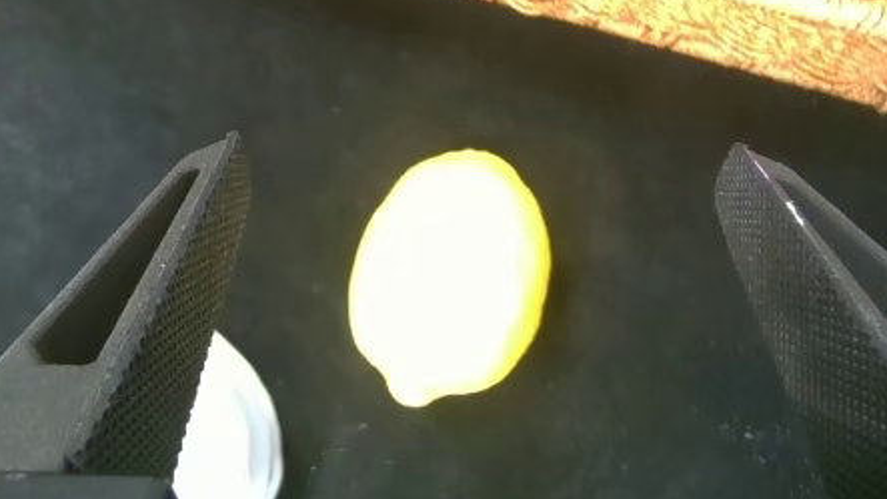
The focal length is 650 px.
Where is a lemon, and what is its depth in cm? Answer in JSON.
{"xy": [449, 277], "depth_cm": 21.1}
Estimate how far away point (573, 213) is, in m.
0.249
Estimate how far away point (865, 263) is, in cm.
9.3
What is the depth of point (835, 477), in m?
0.088
